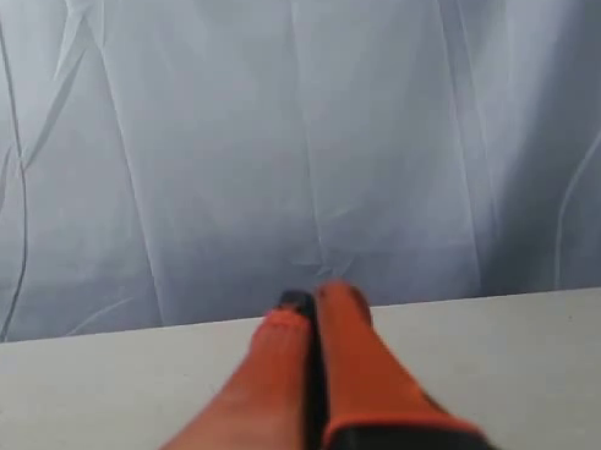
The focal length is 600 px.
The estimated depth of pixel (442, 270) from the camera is 0.883m.
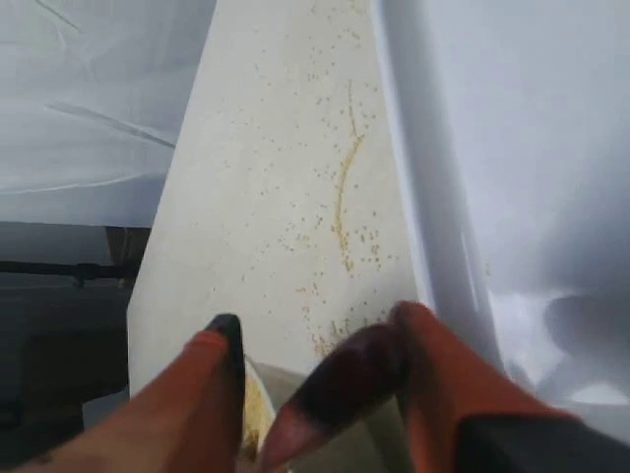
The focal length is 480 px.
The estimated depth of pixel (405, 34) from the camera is 0.178m.
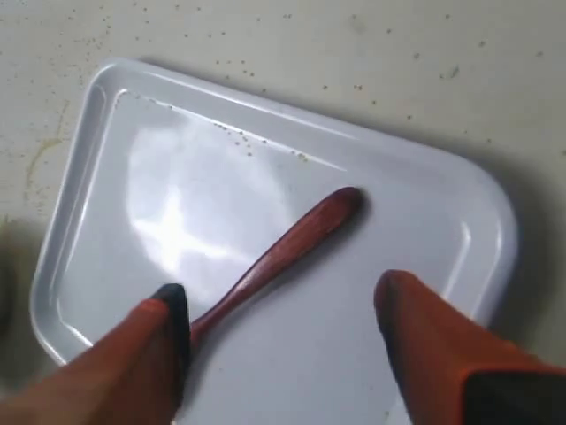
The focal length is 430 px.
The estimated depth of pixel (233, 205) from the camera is 0.222m.
